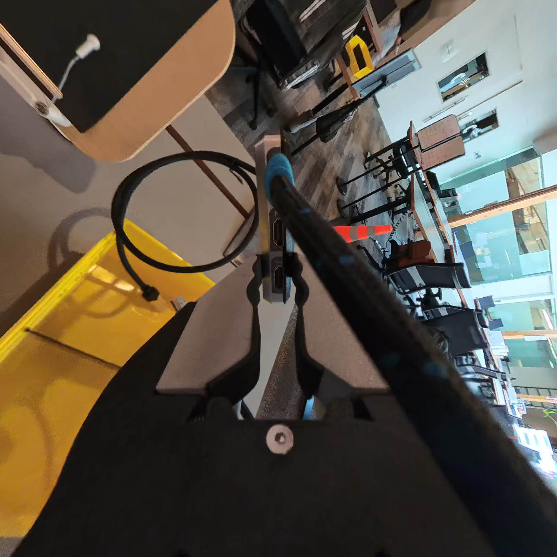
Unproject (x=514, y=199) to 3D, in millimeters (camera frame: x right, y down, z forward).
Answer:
(4530, -1514, 4491)

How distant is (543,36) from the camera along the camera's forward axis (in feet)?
13.496

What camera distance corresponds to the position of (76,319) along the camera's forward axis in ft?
1.001

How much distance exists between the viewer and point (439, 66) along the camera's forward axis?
4805 millimetres

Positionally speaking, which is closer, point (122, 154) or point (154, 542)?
point (154, 542)

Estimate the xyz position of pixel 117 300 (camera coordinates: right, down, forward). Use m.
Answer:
(-0.236, 0.032, 0.341)

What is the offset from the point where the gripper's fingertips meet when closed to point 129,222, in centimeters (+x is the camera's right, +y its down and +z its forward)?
(-18.1, -5.4, 13.1)

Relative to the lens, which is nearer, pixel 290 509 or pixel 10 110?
pixel 290 509

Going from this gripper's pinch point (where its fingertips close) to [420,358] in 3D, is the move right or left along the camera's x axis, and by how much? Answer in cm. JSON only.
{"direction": "right", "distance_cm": 2.8}

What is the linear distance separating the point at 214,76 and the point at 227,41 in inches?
1.34

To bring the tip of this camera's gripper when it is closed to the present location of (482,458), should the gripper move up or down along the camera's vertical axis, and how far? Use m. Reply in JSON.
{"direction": "down", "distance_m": 0.045}

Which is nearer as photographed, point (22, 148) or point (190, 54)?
point (190, 54)

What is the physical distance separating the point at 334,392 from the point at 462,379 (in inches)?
1.26

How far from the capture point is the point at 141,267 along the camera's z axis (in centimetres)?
34.8

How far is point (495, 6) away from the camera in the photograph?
407.6cm

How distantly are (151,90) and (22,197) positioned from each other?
0.212m

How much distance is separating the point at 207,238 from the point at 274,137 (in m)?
0.400

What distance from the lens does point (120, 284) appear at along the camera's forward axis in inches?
13.76

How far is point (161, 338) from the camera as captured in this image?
0.256 ft

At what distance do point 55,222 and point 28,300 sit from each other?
106 mm

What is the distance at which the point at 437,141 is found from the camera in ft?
7.355

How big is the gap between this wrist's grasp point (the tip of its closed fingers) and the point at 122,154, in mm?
279

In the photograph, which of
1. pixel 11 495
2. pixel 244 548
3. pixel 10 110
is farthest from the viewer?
pixel 10 110

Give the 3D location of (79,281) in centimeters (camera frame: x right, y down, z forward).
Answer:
(-26.6, 0.4, 31.2)

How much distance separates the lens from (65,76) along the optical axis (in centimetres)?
25.4

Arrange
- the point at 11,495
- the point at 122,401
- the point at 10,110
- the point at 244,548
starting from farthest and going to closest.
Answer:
the point at 10,110
the point at 11,495
the point at 122,401
the point at 244,548

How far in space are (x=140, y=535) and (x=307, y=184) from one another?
2.602 metres
